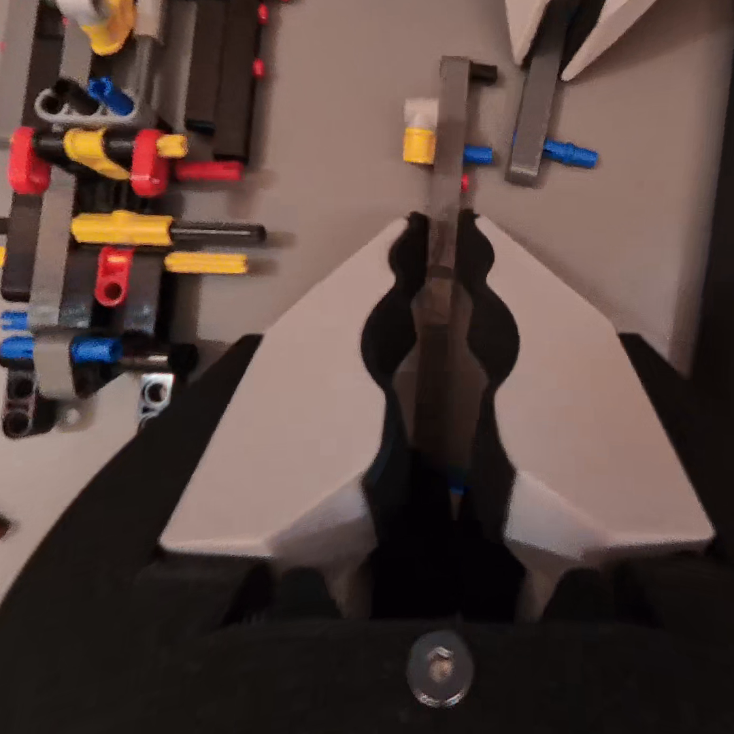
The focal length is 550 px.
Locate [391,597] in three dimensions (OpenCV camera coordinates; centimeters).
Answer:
(0.8, 5.7, 15.0)

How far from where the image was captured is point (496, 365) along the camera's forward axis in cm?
10.4

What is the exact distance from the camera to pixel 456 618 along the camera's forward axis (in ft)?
0.486

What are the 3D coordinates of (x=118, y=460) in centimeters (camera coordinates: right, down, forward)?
(-3.2, 1.1, 8.2)

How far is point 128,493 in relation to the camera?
7.8 centimetres

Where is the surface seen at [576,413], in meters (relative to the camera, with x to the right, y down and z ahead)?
(0.031, 0.007, 0.079)

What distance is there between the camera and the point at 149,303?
145mm

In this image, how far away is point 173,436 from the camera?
0.276 feet

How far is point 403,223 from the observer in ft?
0.408

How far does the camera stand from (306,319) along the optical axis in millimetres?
102

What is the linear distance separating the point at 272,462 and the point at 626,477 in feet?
0.154

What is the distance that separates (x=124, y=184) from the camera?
14.1 centimetres

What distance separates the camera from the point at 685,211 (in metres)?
0.141

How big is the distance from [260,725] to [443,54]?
15.5 centimetres
